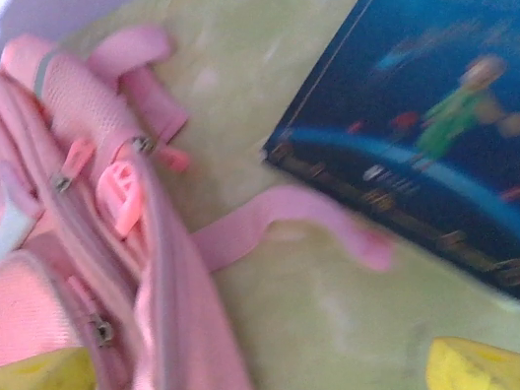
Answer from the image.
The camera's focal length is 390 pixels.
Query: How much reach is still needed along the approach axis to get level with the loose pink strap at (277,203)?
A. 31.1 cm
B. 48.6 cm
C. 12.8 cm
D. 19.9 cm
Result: C
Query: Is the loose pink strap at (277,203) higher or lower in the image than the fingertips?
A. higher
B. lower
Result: A
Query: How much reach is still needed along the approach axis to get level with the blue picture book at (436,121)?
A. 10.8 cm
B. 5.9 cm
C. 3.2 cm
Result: A
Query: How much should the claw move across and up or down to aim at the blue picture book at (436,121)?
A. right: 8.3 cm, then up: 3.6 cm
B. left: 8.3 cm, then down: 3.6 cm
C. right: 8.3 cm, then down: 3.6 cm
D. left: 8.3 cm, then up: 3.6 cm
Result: A
